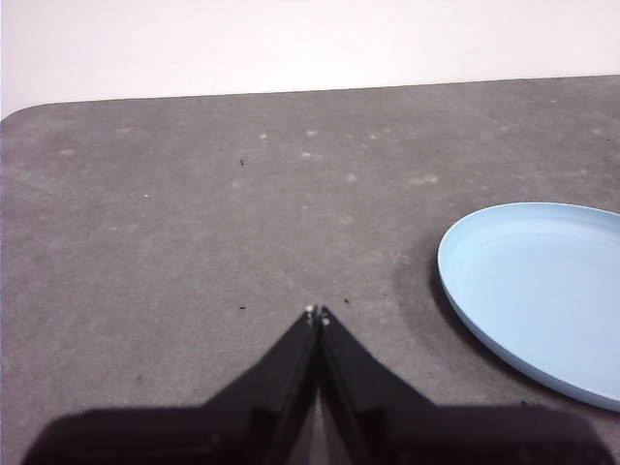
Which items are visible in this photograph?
Light blue plate, grey-brown tabletop, dark gripper
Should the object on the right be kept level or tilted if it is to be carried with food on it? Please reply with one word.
Level
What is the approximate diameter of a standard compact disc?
A standard compact disc is approximately 12 centimetres in diameter.
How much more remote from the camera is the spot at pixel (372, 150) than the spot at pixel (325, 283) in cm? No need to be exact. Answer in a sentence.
The gap is 22 centimetres.
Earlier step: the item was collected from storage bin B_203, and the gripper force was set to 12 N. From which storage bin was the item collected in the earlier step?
The item was collected from storage bin B_203.
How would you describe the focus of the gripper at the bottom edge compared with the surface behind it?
Gripper blurred, surface sharper
